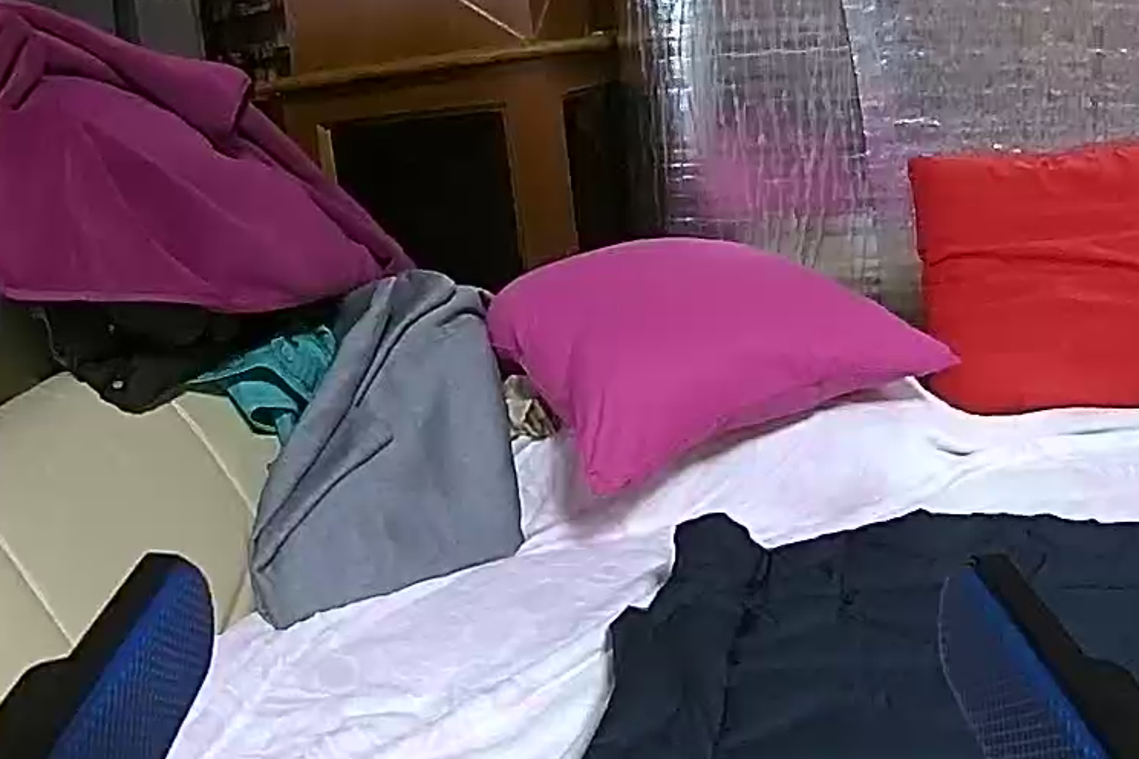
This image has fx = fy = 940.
- Is the grey garment near (395,484) small enough across to fit a 40 centimetres opening?
= yes
- Pick the nearer of the grey garment near (395,484) and the dark navy garment near (778,726).
= dark navy garment
- Which of the magenta pillow near (659,346) and the red pillow near (1067,291) is at the front, depth-wise?
= magenta pillow
